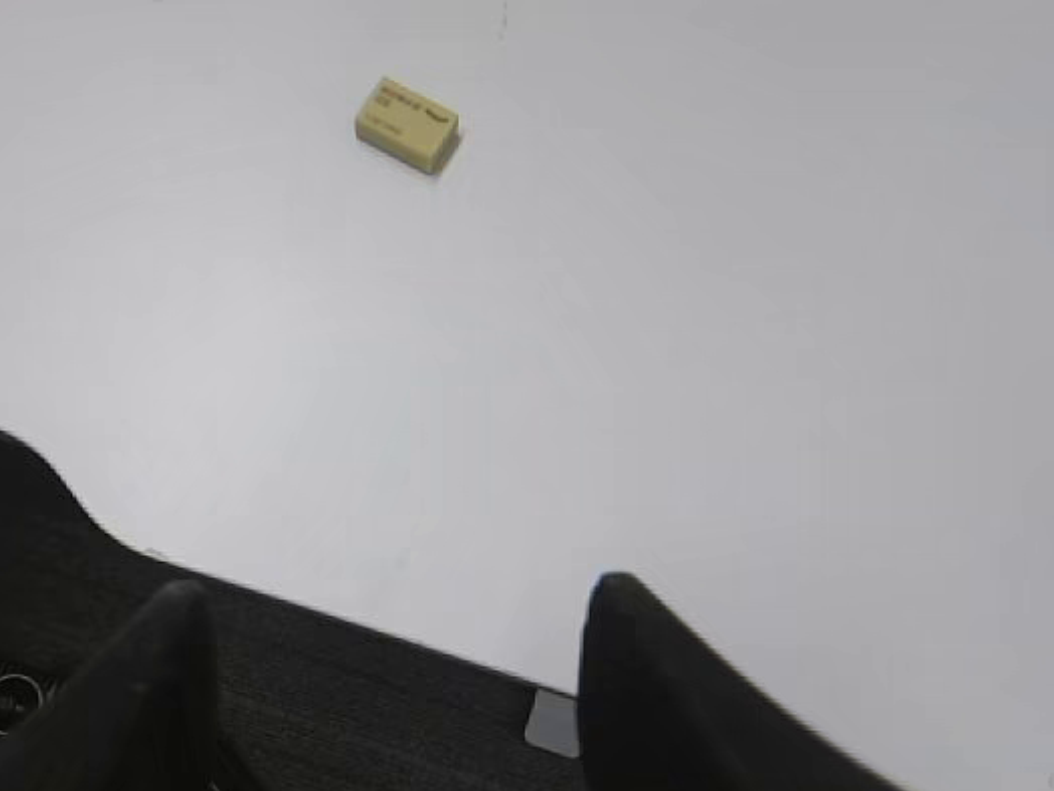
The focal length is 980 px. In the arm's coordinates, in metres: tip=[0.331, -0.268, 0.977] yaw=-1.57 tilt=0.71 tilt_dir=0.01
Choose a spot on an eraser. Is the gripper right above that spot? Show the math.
Eraser: pixel (399, 119)
Going straight down, the gripper lands at: (391, 725)
Error right in the image: about 0.002 m
Error up in the image: about 0.200 m
Image right, in the arm's axes = (cos(yaw), sin(yaw)) = (cos(-1.57), sin(-1.57)) = (0.001, -1.000)
Image up, in the arm's axes = (-sin(yaw), cos(yaw)) = (1.000, 0.001)
Move = error right * image right + error up * image up = 0.002 * (0.001, -1.000) + 0.200 * (1.000, 0.001) = (0.200, -0.002) m
Goal = tip + move = (0.331, -0.268) + (0.200, -0.002) = (0.531, -0.270) m
Distance to move = sqrt(0.200^2 + (-0.002)^2) = 0.200 m
Lined up (within 0.02 m)? 0.200 >= 0.02, so no
